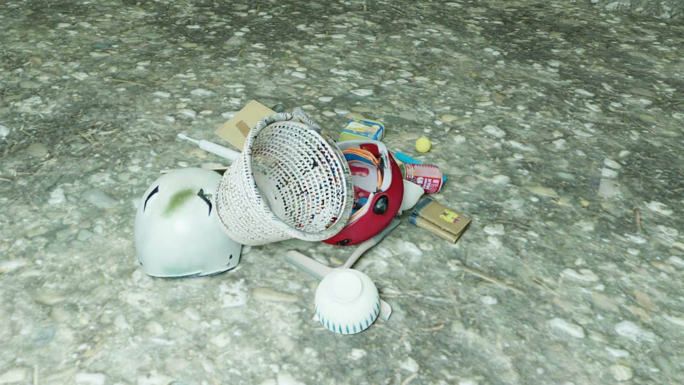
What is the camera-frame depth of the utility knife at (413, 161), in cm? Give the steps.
Opposite edges: (393, 151), (445, 181)
True size across the view ≈ 15.0 cm
Apparent size = √((445 − 393)² + (181 − 151)²) = 60 px
Focal length ≈ 490 px
Distance from the camera = focal length × true size ÷ apparent size = 490 × 15.0 ÷ 60 = 122.5 cm
